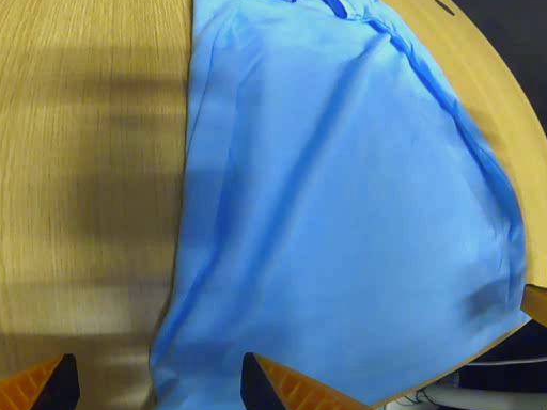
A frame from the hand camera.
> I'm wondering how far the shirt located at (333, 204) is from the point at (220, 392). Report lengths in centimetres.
About 15.4 centimetres.
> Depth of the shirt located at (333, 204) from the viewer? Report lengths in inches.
About 9.3 inches.
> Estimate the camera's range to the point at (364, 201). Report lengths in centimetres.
About 25.0 centimetres.
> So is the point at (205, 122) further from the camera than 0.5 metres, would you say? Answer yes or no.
No.
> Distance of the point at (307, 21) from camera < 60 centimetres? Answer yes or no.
Yes.
